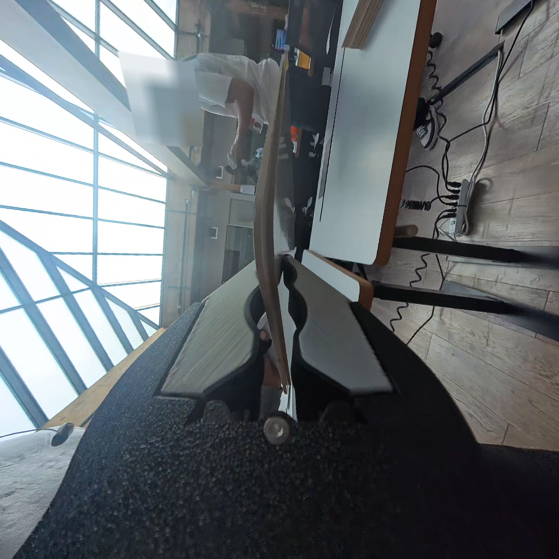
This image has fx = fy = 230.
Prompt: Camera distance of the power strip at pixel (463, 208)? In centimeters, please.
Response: 112.2 cm.

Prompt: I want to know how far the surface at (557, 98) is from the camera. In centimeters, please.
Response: 82.6 cm.

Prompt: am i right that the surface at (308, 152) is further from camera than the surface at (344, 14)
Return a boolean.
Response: True

